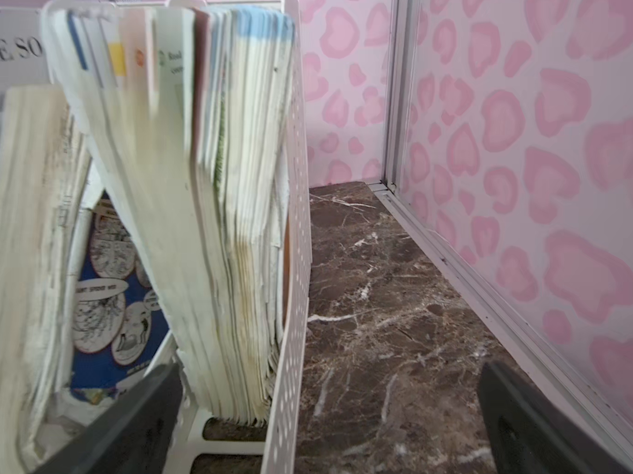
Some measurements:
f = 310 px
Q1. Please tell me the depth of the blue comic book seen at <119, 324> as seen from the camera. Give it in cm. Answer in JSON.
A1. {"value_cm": 20.1}

